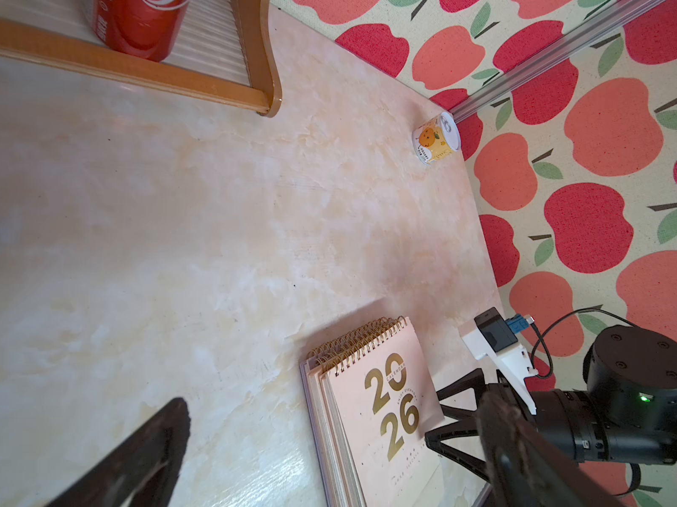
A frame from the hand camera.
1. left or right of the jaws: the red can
From the hand's current position, the red can is to the left.
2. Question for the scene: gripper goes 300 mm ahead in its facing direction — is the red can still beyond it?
no
